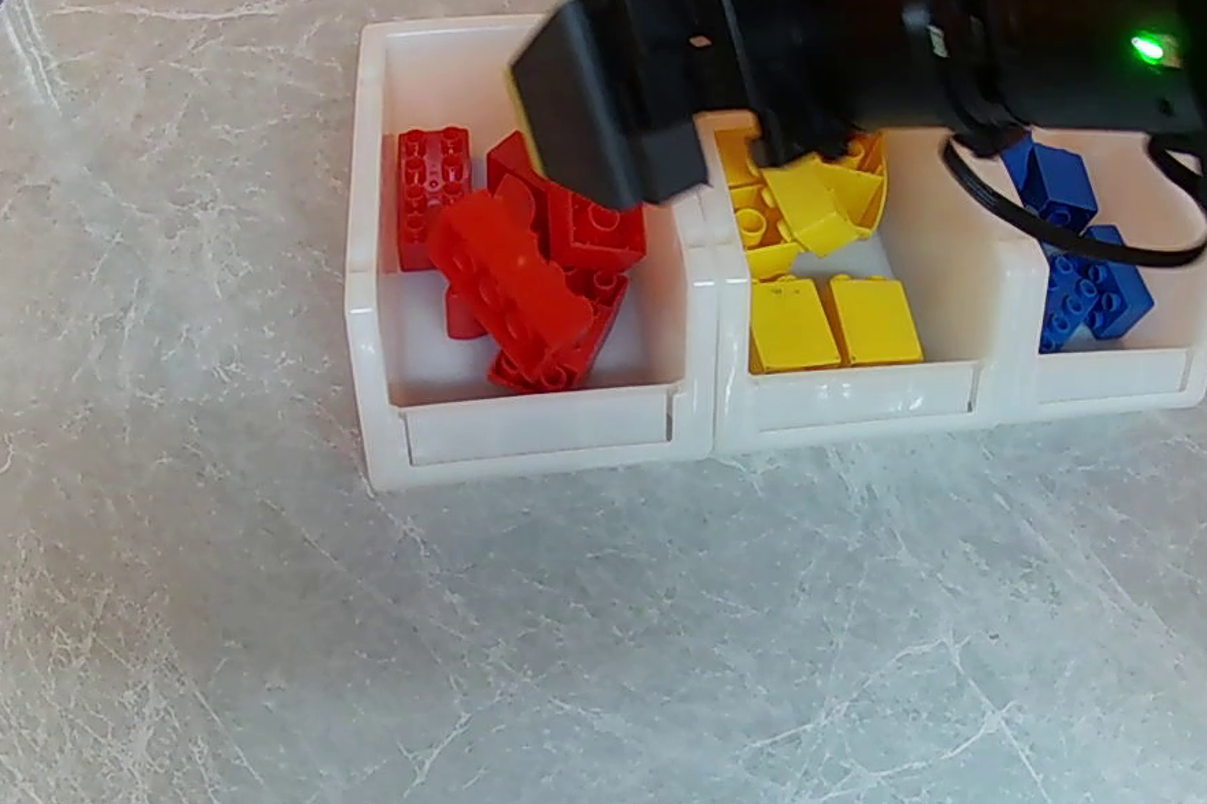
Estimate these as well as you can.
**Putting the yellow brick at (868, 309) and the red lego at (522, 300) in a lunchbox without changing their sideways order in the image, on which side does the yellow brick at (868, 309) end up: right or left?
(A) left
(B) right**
B

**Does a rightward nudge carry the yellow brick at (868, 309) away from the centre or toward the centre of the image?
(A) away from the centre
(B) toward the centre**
A

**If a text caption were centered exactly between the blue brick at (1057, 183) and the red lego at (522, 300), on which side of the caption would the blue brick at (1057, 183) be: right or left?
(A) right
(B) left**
A

